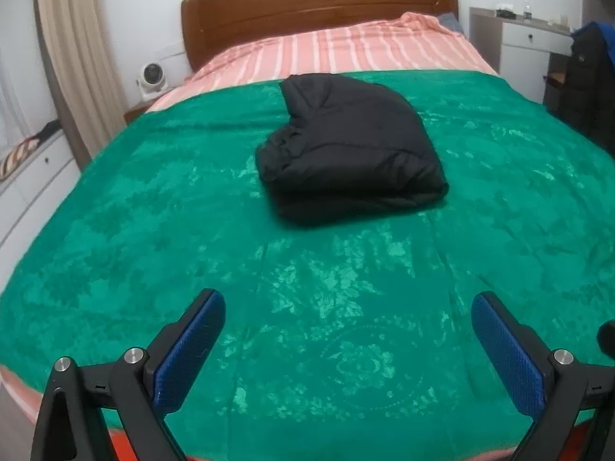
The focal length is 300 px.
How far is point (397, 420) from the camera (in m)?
0.203
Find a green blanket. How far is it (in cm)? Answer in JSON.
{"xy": [302, 323], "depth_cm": 28.6}
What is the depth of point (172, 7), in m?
1.411
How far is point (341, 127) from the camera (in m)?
0.398
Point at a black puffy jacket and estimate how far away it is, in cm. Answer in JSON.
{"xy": [350, 151], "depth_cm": 37.2}
